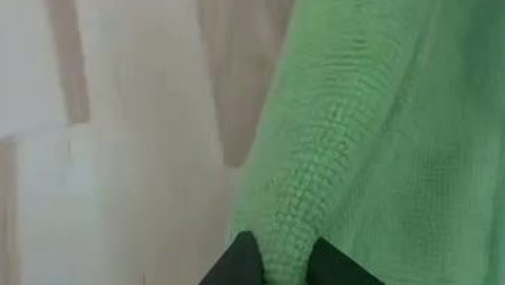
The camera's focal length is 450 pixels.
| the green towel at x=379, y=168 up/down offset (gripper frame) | 0.7 cm up |
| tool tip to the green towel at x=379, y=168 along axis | 3.8 cm |
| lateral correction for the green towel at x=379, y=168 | 3.8 cm right |
